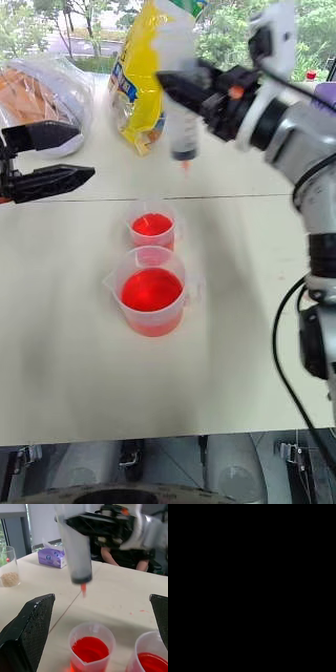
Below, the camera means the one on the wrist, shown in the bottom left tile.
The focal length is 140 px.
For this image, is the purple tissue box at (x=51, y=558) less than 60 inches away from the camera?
Yes

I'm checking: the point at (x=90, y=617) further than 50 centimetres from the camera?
No

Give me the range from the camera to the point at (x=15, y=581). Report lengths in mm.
It's about 484 millimetres away.

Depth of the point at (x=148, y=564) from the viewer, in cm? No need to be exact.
Somewhere near 101 centimetres.

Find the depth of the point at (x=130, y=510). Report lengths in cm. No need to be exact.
That's 21 centimetres.

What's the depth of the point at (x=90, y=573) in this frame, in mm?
The camera is 239 millimetres from the point at (x=90, y=573).

